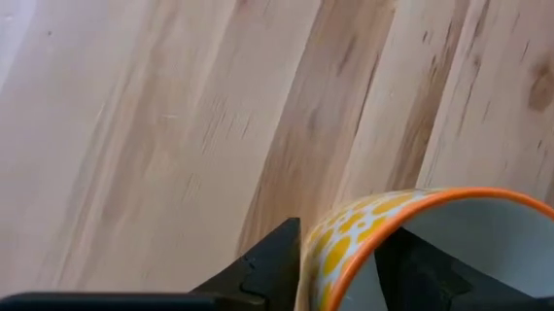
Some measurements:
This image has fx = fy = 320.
in-plane offset from the tool axis to the yellow-patterned mug (centimeters)	right 4.7, up 0.6
left-right and up-down from the gripper's centerline to the orange lip (centimeters)	right 1.9, up 2.6
